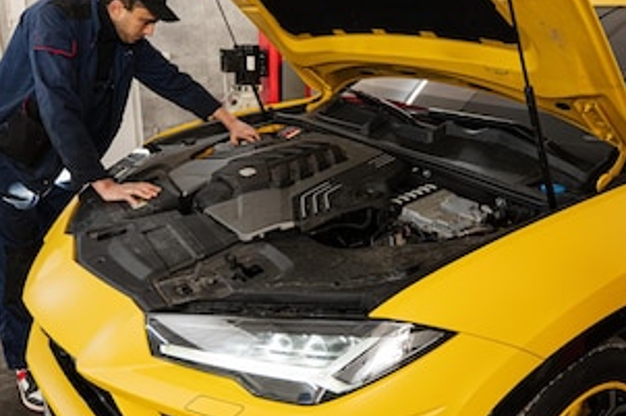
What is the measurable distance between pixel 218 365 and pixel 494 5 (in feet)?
3.04

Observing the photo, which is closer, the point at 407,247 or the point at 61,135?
the point at 407,247

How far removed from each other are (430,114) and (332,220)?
24.2 inches

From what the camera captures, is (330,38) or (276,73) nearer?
(330,38)

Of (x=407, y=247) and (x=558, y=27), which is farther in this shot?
(x=407, y=247)

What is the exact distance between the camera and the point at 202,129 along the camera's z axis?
7.41 feet

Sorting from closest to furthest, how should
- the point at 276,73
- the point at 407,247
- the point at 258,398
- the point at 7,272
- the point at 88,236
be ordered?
the point at 258,398
the point at 407,247
the point at 88,236
the point at 7,272
the point at 276,73

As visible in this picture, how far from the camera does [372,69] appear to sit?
74.9 inches

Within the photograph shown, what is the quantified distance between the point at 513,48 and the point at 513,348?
2.31 ft

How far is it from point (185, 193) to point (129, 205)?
0.17m

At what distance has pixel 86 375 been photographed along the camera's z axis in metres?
1.05

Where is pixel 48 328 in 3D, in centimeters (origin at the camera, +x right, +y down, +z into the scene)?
(-59, 26, 121)

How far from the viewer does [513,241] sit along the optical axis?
3.43ft

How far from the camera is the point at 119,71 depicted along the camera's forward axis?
82.1 inches

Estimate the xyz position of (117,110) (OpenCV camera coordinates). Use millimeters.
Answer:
(-814, -412, 2202)

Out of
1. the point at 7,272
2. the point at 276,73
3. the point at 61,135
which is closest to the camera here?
the point at 61,135

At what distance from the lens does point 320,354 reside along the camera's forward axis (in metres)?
0.94

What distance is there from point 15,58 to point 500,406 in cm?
199

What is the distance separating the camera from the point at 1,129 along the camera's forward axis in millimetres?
1950

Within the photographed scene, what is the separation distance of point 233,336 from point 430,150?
2.89 feet

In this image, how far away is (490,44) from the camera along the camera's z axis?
4.28ft

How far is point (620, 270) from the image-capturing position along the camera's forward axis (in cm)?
110

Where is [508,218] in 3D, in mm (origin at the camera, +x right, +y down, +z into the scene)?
(505, 22, 1376)
